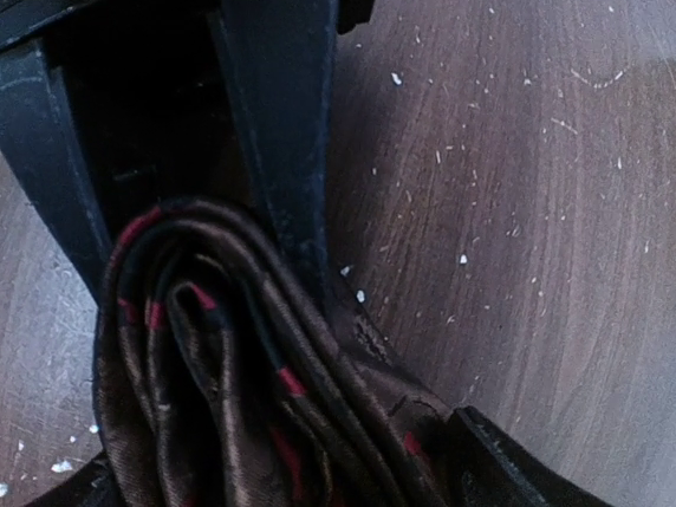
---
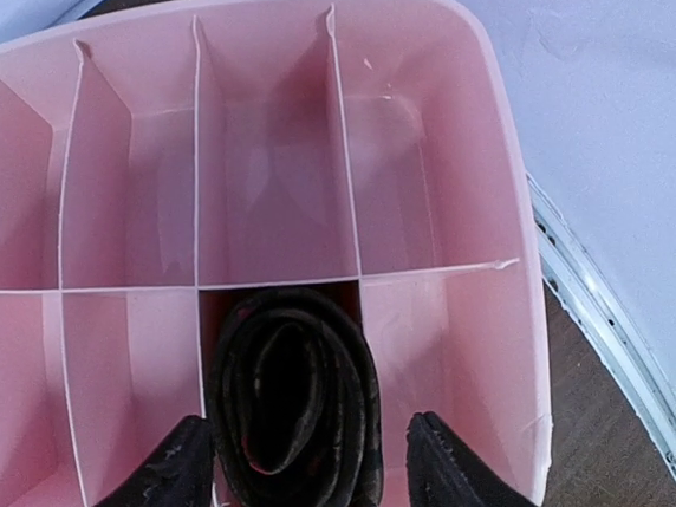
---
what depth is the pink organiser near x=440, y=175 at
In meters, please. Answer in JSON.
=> {"result_m": 0.208}
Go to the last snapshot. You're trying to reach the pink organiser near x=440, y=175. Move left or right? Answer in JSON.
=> {"result": "right"}
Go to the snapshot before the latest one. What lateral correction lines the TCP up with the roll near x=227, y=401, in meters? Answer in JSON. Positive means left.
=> {"left_m": 0.013}
